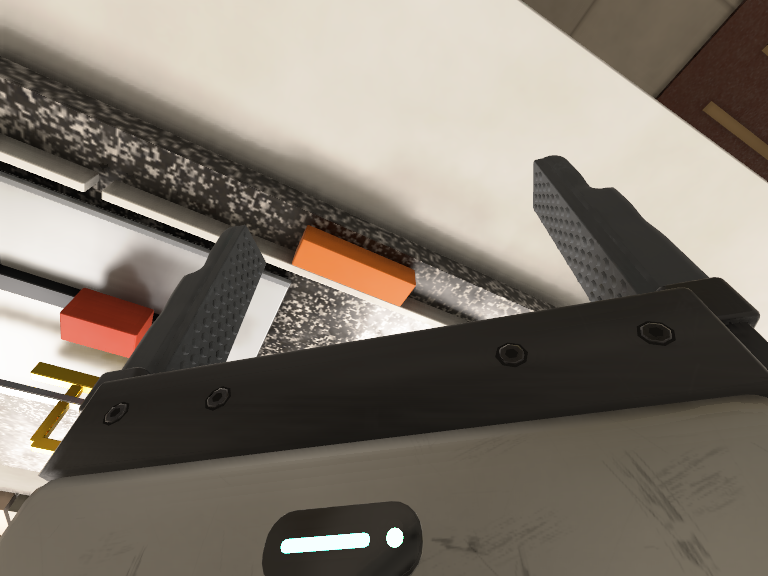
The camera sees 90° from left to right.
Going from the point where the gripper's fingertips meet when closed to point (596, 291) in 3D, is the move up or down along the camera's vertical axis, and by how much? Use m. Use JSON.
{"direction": "down", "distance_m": 0.029}

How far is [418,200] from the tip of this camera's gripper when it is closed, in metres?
0.309

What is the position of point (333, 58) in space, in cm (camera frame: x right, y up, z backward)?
(-4.7, 21.4, -35.5)

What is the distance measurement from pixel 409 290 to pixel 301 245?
135 mm

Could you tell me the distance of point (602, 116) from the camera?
387 mm

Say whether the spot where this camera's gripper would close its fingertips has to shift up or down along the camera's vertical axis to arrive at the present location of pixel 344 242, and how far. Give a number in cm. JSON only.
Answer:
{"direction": "up", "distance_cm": 2.4}

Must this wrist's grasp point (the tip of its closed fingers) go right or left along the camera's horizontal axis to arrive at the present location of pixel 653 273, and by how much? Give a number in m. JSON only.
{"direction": "right", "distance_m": 0.056}

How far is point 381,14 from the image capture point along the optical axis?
1.094 feet

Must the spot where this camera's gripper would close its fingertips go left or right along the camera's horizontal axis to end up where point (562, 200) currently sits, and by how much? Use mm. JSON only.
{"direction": "right", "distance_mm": 52}

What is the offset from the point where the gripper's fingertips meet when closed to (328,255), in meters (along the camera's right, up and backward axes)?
(-0.062, 0.007, -0.269)

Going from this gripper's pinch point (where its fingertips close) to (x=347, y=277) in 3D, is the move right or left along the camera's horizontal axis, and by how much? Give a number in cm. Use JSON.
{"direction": "left", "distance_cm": 4.3}

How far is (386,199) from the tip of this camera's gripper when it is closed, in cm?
30.6

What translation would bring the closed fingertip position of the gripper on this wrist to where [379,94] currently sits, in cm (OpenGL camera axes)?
(-0.6, 16.2, -22.4)

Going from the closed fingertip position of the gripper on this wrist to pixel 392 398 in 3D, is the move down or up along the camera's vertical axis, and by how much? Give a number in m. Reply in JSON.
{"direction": "down", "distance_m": 0.045}

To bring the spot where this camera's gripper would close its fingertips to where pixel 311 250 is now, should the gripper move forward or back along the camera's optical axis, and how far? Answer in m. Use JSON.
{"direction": "forward", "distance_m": 0.265}

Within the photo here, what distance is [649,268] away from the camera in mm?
82

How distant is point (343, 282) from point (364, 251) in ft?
0.143

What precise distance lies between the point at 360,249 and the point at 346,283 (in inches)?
1.69

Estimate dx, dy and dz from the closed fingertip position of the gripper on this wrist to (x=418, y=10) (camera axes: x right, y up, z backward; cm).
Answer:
(2.9, 21.3, -18.1)

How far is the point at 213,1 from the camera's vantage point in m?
0.328
